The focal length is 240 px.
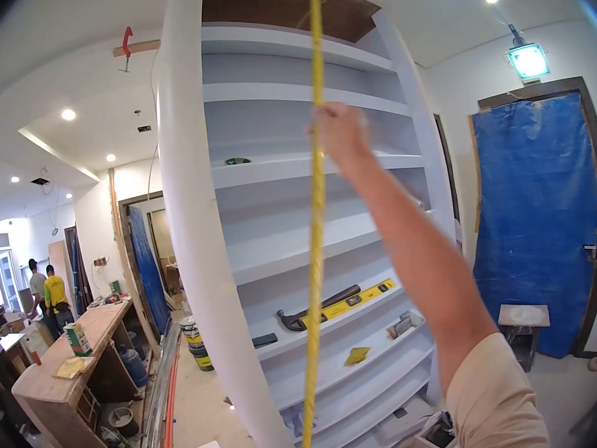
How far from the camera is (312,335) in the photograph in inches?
11.62

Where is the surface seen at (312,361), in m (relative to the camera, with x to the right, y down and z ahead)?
(0.019, 0.192, 0.289)

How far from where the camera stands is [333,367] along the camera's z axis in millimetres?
787

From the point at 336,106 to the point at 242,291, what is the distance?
0.69 m

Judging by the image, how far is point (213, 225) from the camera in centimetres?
48.0

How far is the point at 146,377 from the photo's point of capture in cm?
172.6

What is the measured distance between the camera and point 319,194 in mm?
312

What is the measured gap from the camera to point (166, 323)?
3201mm

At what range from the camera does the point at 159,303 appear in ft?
10.49

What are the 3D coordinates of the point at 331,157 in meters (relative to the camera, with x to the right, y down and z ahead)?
(0.043, -0.086, 0.296)

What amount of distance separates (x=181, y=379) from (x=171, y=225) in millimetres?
2446

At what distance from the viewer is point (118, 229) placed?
8.417 feet

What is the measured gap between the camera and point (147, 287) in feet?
9.56

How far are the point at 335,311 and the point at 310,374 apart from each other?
0.50m

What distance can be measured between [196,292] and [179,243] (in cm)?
12.0

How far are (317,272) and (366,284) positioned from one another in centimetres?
65.7

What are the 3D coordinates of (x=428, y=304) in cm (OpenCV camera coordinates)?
(14.5, 8.9, 22.2)
